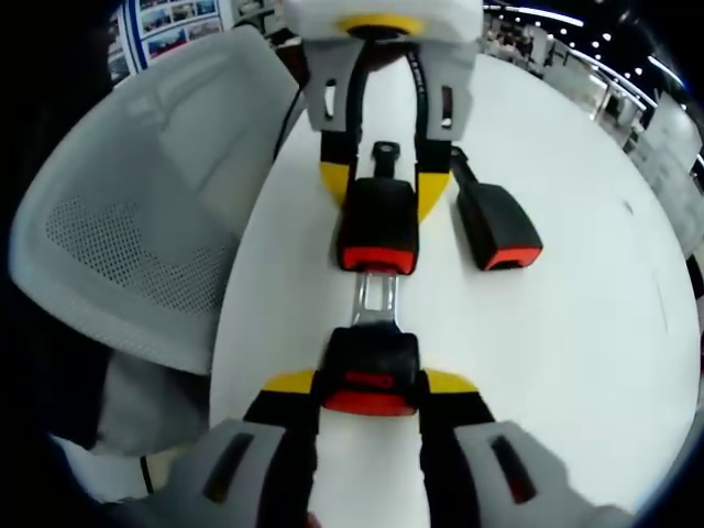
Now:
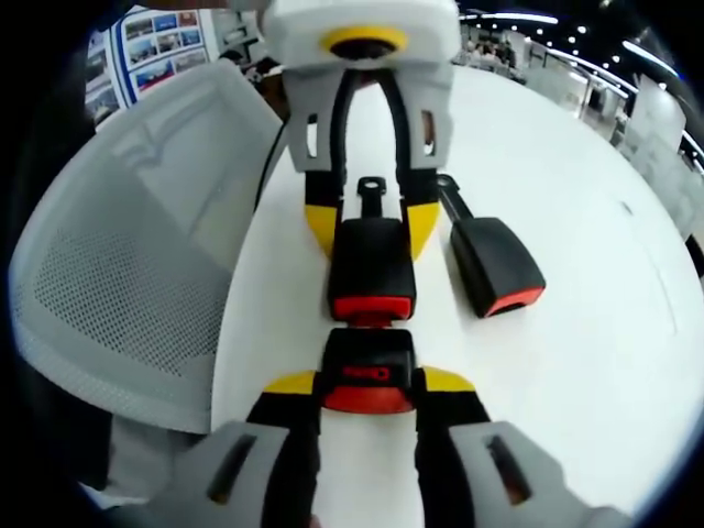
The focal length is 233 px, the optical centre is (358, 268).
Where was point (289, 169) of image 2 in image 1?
[306, 129]
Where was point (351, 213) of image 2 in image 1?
[364, 173]
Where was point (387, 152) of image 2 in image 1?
[404, 122]
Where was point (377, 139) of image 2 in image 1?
[392, 109]
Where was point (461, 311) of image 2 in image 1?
[463, 263]
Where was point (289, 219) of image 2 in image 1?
[305, 172]
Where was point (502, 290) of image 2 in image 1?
[502, 242]
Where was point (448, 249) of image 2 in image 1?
[453, 208]
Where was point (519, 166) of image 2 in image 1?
[527, 149]
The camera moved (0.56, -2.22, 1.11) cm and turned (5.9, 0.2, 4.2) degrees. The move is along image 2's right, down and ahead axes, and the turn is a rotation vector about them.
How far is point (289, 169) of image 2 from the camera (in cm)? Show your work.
Match in image 1: (306, 129)
Lens distortion: too large to triangulate
Depth by eye ≈ 26.1 cm
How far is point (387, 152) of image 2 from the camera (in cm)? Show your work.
Match in image 1: (404, 122)
Lens distortion: too large to triangulate
Depth by eye ≈ 26.5 cm
